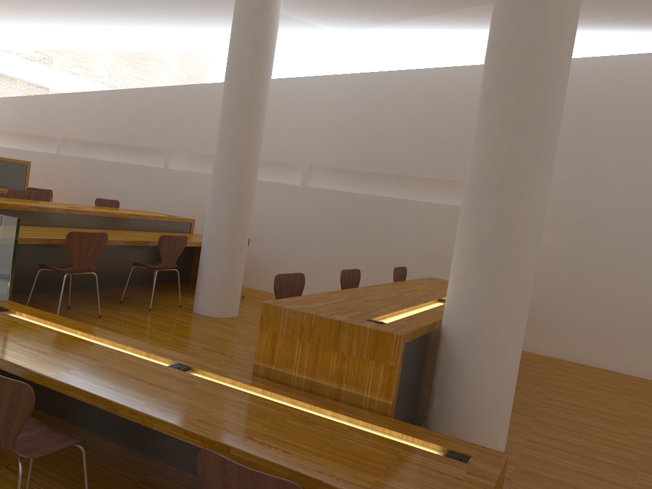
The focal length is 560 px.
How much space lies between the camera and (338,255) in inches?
264

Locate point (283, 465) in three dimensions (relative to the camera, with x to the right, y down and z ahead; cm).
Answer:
(-14, 75, 193)

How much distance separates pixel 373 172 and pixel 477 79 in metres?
1.52

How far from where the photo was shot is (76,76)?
883 cm

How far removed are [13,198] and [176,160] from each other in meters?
2.74

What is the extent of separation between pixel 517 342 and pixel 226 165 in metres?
3.18

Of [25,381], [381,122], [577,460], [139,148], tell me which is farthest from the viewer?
[139,148]

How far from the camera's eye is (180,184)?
305 inches

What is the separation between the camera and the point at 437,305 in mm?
3875

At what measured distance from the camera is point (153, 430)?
10.2ft

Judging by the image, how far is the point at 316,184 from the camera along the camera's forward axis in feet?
23.3

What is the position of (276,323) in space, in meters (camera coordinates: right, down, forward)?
(-0.25, 0.40, 2.84)

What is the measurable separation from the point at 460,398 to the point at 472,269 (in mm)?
659

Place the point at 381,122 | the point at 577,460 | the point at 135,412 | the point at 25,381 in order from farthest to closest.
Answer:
1. the point at 381,122
2. the point at 25,381
3. the point at 577,460
4. the point at 135,412

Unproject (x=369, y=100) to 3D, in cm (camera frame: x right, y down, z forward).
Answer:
(51, -168, 656)

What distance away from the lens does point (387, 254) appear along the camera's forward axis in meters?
6.44

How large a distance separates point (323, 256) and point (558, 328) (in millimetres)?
2708

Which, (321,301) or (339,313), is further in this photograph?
(321,301)

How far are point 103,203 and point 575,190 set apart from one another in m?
5.45

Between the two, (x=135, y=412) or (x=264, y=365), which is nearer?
(x=135, y=412)

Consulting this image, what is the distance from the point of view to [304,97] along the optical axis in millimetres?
6937

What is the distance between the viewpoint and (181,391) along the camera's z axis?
2.49 metres

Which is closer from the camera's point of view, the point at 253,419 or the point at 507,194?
the point at 253,419
